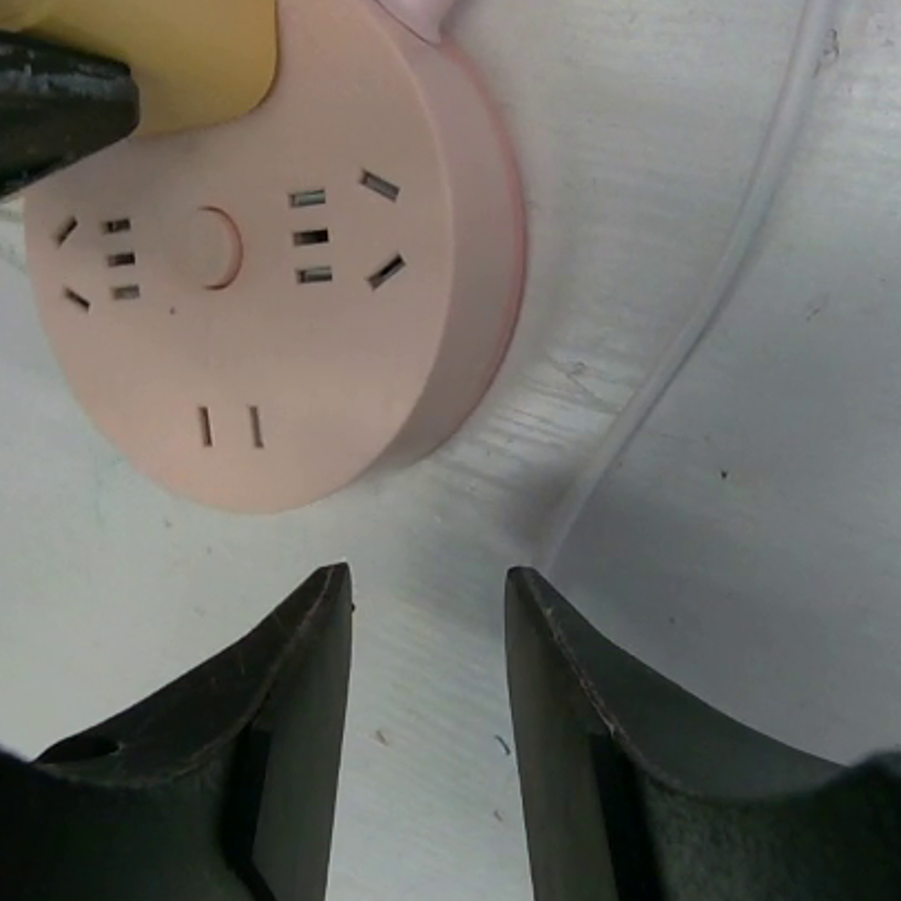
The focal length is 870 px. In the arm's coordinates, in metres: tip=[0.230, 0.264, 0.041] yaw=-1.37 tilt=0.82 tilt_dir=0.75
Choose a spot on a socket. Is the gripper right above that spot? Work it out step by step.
Socket: at (262, 293)
Spot straight below the gripper: (502, 544)
Gap right in the picture ~ -0.033 m
Gap up in the picture ~ 0.050 m
Picture right, in the arm's axes = (cos(yaw), sin(yaw)) = (cos(-1.37), sin(-1.37)) = (0.199, -0.980)
Picture up, in the arm's axes = (-sin(yaw), cos(yaw)) = (0.980, 0.199)
Move = gap right * picture right + gap up * picture up = -0.033 * (0.199, -0.980) + 0.050 * (0.980, 0.199) = (0.042, 0.042) m
New position = tip + move = (0.230, 0.264) + (0.042, 0.042) = (0.272, 0.306) m
Distance to move = sqrt(0.042**2 + 0.042**2) = 0.059 m
Lined up (within 0.02 m)? 0.059 >= 0.02, so no
